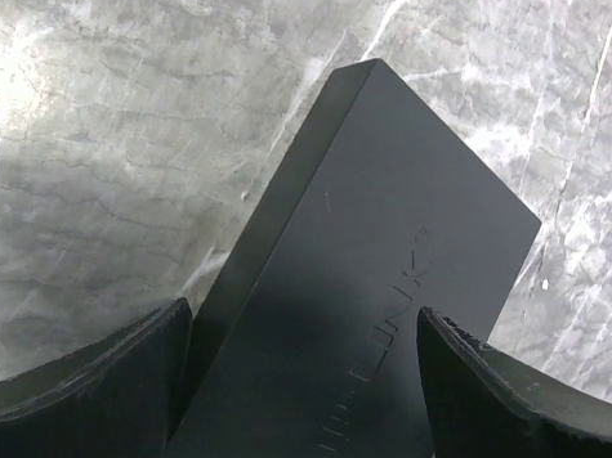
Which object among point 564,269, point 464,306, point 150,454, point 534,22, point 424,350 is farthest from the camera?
point 564,269

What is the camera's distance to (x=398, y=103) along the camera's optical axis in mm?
152

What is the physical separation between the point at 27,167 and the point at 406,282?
0.113 m

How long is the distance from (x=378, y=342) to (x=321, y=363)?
0.85 inches

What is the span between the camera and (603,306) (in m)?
0.272

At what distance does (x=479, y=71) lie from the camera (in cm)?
20.4

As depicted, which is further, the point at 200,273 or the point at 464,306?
the point at 464,306

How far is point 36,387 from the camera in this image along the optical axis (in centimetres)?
8.4

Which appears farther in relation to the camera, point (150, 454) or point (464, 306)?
point (464, 306)

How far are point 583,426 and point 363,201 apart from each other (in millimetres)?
95

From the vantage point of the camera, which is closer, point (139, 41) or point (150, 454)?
point (150, 454)

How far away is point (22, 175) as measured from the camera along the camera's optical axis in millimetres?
129

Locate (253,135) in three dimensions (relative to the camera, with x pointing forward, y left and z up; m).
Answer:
(0.159, 0.016, 0.029)

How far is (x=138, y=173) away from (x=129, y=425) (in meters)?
0.069

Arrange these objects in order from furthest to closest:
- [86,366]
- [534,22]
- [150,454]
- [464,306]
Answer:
[534,22]
[464,306]
[150,454]
[86,366]

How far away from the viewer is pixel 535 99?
223mm

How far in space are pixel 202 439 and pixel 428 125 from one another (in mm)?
114

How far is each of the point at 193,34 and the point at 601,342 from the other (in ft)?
0.871

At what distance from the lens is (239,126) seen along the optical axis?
0.512 ft

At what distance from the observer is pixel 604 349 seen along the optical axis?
27.9cm

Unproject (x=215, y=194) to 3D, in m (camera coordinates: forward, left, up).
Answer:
(0.155, 0.027, 0.010)

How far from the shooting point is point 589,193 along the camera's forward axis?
0.252 meters

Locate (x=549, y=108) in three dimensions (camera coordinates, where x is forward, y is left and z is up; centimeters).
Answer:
(22.9, -11.1, 5.5)
